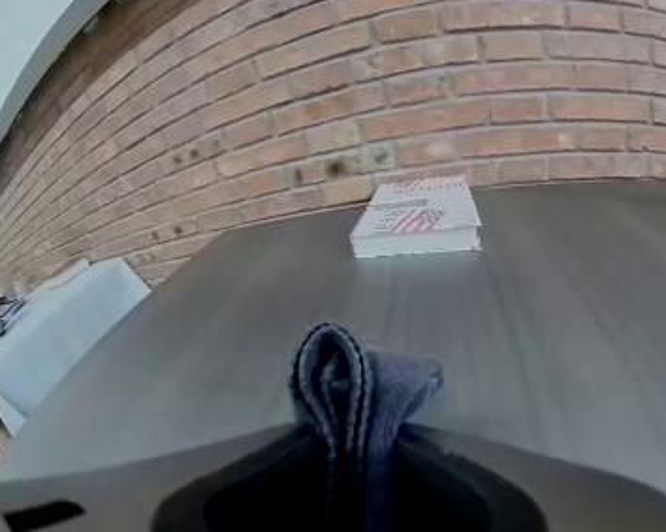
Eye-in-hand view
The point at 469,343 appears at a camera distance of 21.3 cm.
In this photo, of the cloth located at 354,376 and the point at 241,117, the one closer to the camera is the cloth located at 354,376.
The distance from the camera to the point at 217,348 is 29.6 cm.
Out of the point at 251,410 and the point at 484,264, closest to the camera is the point at 251,410.
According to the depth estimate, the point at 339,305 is 30.8 cm from the camera.
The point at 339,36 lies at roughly 45.4 cm from the camera.
